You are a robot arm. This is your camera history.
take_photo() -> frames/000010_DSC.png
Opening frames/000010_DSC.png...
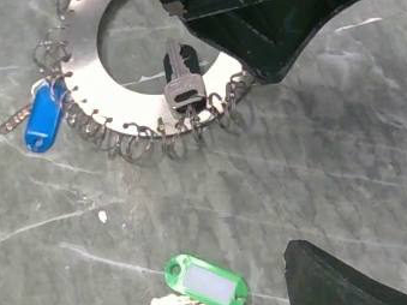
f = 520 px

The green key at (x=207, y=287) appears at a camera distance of 28 centimetres.
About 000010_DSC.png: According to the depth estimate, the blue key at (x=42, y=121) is 34 centimetres from the camera.
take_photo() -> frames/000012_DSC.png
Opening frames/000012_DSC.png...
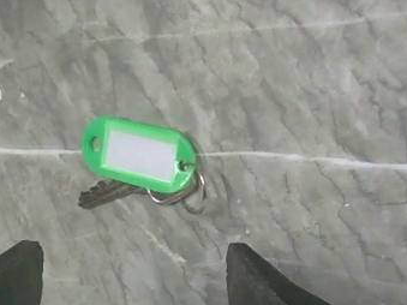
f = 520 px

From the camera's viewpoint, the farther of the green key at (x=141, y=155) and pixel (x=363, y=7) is the green key at (x=141, y=155).
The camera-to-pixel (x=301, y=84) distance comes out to 16 centimetres.
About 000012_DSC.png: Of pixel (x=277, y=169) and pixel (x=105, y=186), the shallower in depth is pixel (x=277, y=169).
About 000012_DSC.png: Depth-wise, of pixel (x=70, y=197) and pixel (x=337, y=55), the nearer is pixel (x=337, y=55).
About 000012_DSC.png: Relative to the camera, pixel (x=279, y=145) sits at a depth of 17 centimetres.
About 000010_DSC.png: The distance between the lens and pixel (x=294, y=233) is 29 centimetres.
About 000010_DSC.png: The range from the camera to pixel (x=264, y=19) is 24 centimetres.
